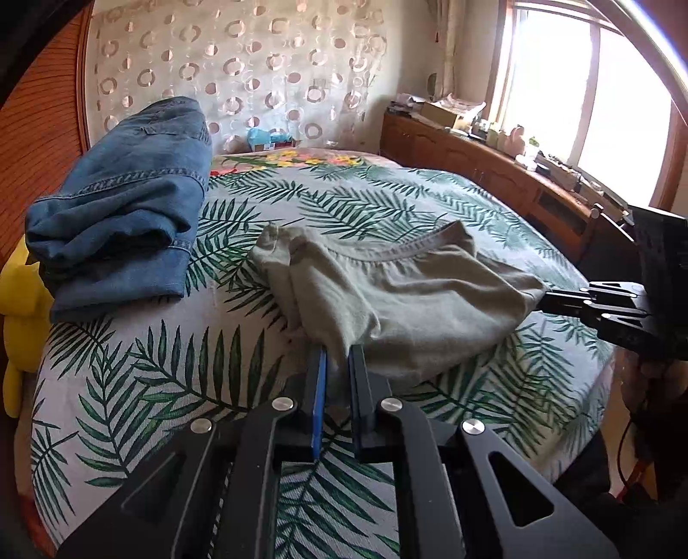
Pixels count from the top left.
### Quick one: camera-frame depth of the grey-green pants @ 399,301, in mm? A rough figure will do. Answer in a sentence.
The depth at the grey-green pants @ 399,301 is 152 millimetres.

